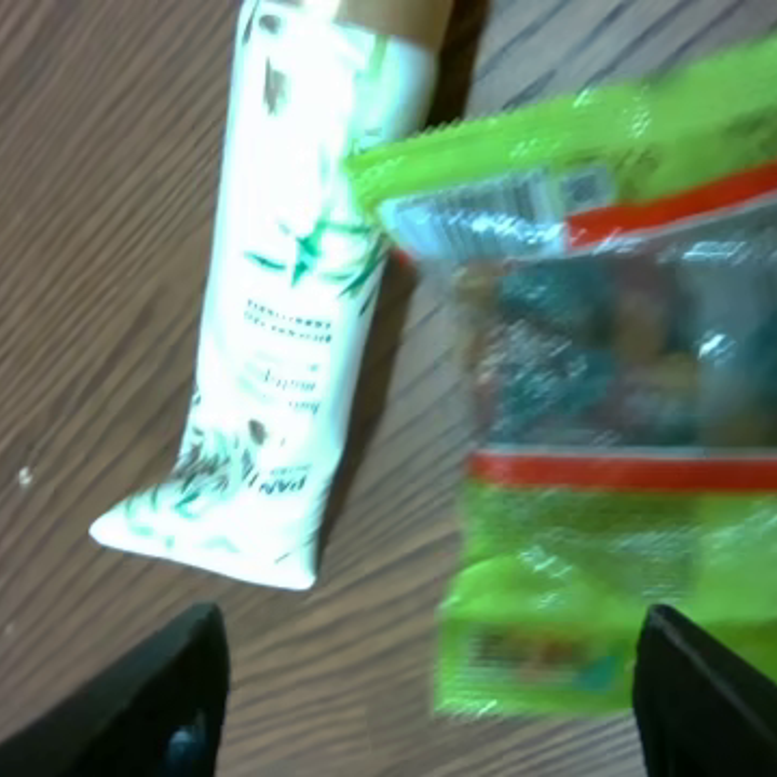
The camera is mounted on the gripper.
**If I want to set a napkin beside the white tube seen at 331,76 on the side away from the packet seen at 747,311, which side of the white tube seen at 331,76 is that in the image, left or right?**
left

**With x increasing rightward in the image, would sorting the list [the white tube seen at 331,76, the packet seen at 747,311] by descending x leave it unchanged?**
no

